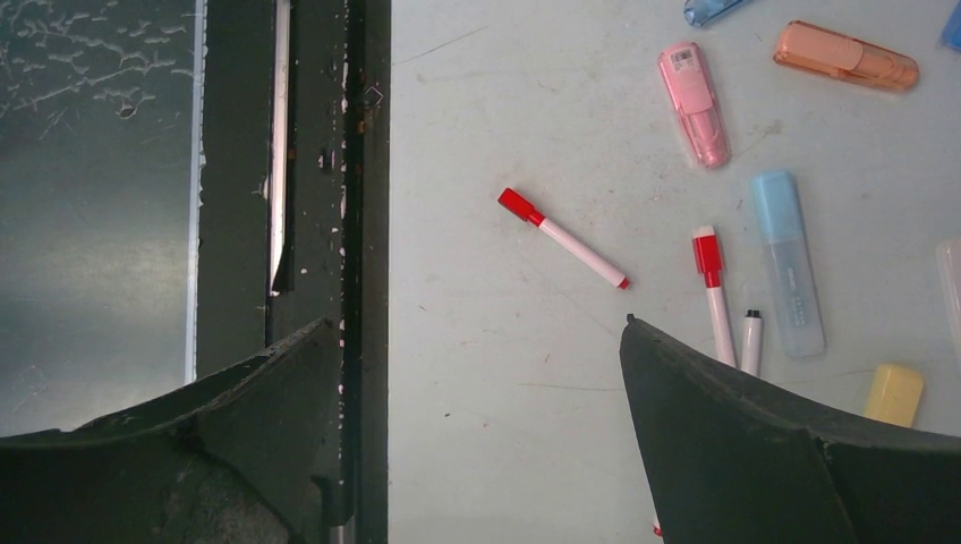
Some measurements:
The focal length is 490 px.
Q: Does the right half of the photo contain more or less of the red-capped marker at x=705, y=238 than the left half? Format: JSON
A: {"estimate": "more"}
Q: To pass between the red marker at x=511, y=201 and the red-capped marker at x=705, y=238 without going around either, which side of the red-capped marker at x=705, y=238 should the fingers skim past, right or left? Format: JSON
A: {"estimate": "left"}
